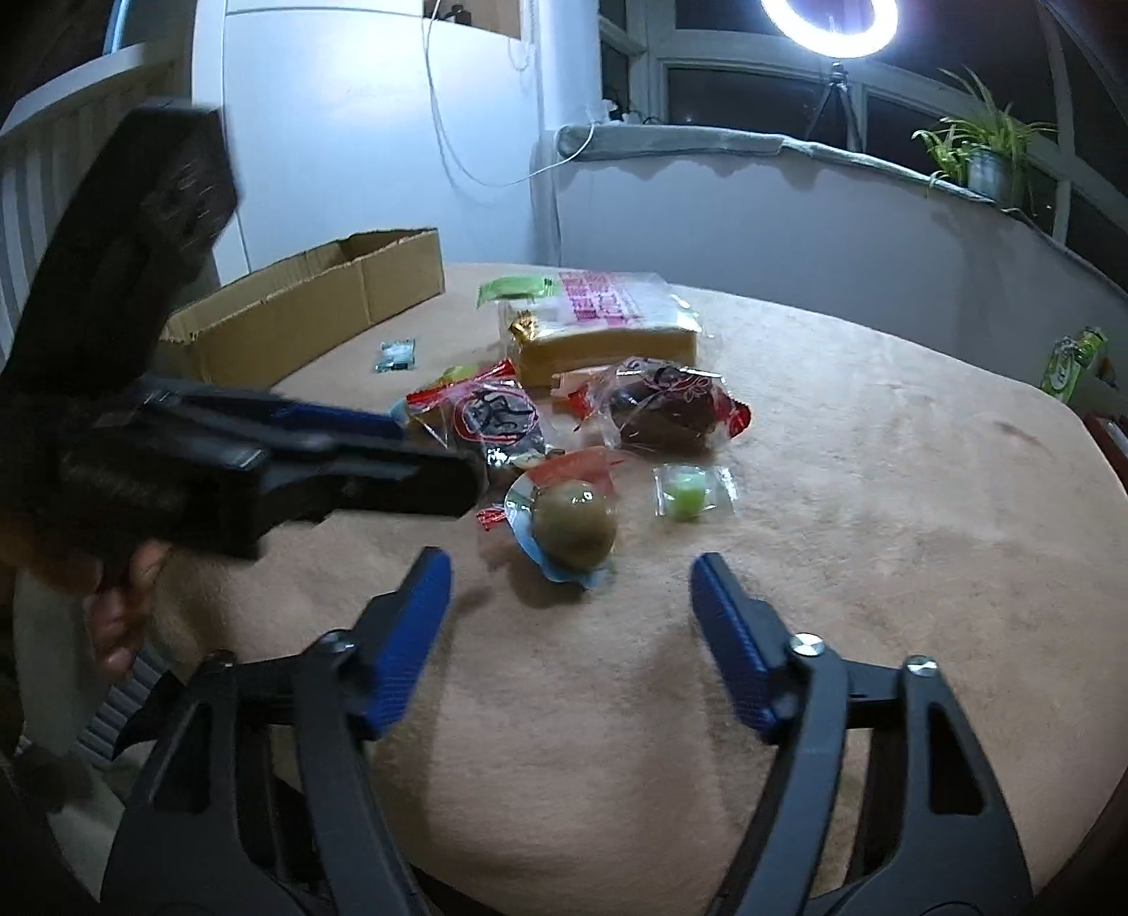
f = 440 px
Q: What is the direct line distance between the shallow cardboard box at x=276, y=319 and the tan cloth at x=569, y=762, in mm?
A: Around 302 mm
Q: Is the red-wrapped snack at x=648, y=405's width under 86 mm?
A: Yes
Q: Say the depth of the tan cloth at x=569, y=762. Use mm.
A: Around 87 mm
